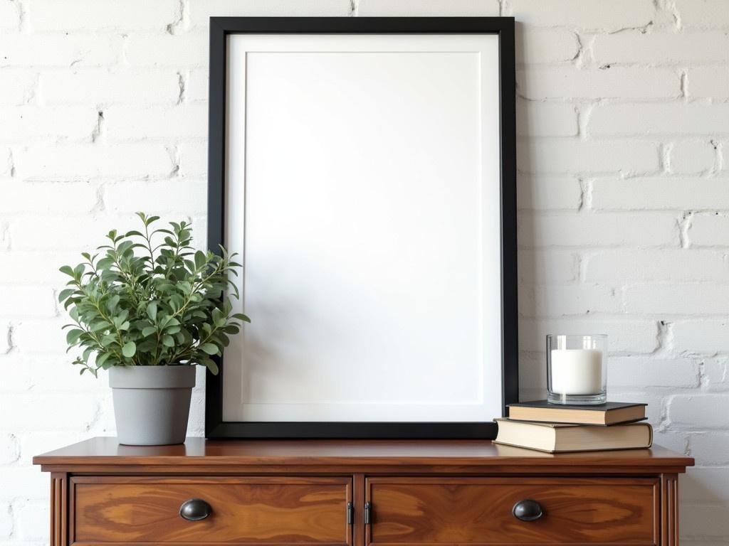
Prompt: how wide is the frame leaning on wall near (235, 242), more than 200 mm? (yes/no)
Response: Yes

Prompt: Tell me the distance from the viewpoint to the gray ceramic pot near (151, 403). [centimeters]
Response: The camera is 154.0 cm from the gray ceramic pot near (151, 403).

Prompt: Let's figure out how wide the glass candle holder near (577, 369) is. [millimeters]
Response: Approximately 83 mm.

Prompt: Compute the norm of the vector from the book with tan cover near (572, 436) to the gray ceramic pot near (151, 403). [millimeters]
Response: Roughly 576 mm in a straight line.

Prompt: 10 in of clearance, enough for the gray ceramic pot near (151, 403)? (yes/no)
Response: Yes

